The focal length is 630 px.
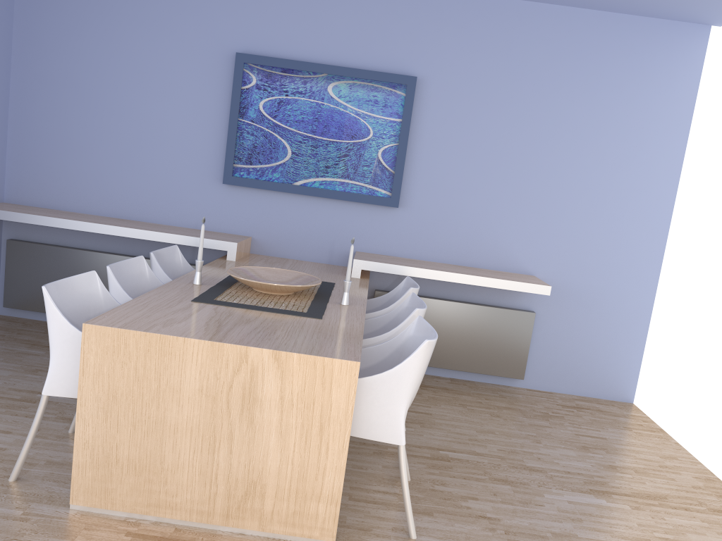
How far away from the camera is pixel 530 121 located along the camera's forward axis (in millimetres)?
4358

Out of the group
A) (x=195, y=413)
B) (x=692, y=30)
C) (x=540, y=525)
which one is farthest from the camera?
(x=692, y=30)

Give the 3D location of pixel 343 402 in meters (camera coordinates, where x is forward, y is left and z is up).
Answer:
(2.25, 0.06, -0.48)

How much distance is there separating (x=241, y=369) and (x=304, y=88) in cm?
262

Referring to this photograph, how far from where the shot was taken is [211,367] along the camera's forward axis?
7.36ft

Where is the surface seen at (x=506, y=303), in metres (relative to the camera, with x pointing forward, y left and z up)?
(4.54, -1.06, -0.24)

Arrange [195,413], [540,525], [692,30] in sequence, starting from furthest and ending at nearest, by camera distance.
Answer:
1. [692,30]
2. [540,525]
3. [195,413]

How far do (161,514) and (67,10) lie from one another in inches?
143

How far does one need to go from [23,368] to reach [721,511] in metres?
3.84

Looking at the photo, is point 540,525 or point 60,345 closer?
point 60,345

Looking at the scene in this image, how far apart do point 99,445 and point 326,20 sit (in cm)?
319

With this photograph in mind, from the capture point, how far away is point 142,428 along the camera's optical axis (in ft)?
7.49

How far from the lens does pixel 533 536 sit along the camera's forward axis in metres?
2.59

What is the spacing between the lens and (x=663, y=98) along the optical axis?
14.1 ft

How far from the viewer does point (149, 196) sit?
451cm

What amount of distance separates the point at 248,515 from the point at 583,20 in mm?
3778

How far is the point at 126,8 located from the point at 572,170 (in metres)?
3.30

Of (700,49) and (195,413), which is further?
(700,49)

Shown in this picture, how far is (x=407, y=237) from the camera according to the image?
4.50 metres

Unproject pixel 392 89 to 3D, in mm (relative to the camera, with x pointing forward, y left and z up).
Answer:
(4287, -215, 1245)

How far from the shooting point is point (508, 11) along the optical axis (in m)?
4.26

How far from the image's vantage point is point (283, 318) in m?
2.71

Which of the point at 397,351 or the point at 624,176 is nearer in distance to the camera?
the point at 397,351
